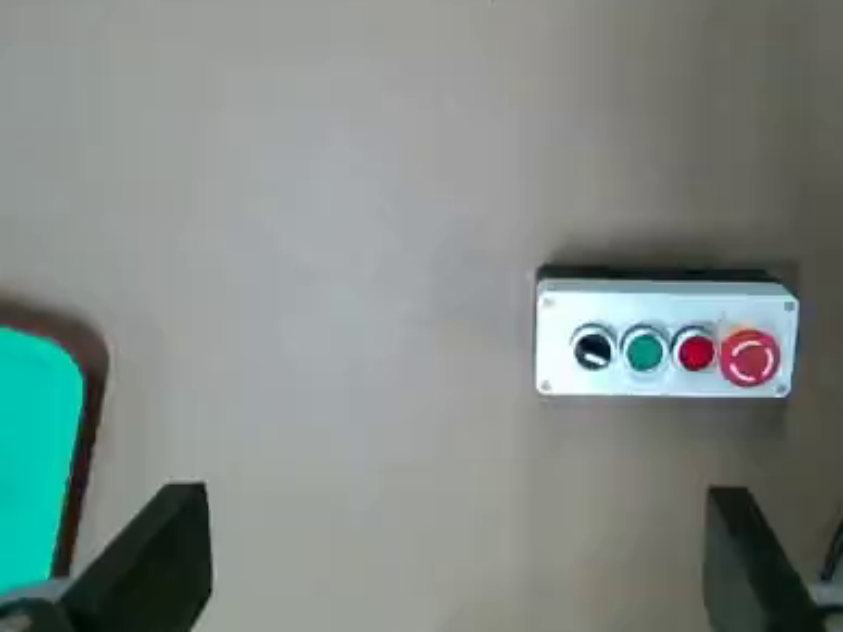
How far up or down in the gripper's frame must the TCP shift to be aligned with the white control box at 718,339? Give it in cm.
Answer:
7.2 cm down
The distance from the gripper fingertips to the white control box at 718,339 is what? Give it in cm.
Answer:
41.9 cm
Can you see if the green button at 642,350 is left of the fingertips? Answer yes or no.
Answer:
No
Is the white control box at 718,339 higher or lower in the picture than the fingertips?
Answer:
Higher
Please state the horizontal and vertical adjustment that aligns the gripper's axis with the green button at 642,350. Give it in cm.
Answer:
8.8 cm right and 7.8 cm down
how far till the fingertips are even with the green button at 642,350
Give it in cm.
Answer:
38.3 cm
